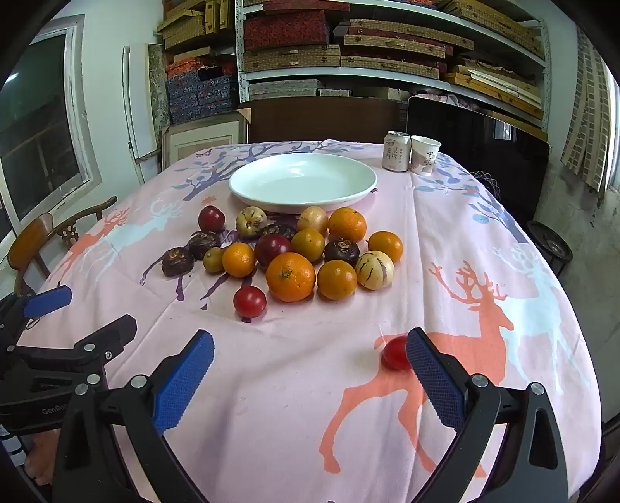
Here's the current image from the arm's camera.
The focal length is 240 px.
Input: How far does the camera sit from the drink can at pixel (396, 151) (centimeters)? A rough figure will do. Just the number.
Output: 47
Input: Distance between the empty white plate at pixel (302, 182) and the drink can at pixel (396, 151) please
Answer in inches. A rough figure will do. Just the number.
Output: 9
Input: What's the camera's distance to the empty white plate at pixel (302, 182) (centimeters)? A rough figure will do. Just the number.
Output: 43
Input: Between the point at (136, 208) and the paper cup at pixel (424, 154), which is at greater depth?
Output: paper cup at pixel (424, 154)
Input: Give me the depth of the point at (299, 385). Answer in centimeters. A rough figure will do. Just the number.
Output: 16
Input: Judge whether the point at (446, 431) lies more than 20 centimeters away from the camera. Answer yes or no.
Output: no
